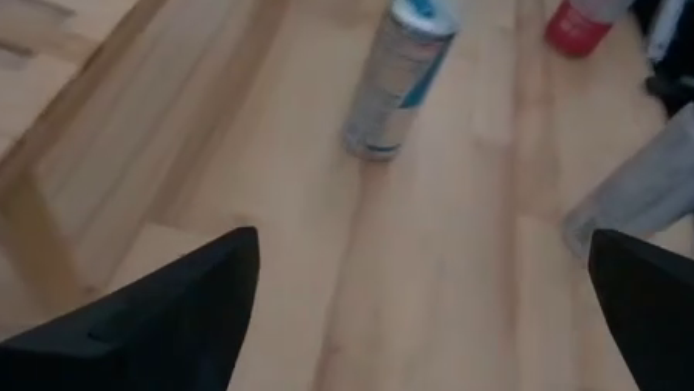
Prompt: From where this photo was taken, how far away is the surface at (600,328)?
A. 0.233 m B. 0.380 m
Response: B

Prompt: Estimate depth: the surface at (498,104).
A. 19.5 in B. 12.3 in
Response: A

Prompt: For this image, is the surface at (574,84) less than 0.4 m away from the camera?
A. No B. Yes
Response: A

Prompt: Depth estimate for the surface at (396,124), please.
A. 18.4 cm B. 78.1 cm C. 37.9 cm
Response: C

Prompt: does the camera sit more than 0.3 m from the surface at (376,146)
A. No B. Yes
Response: B

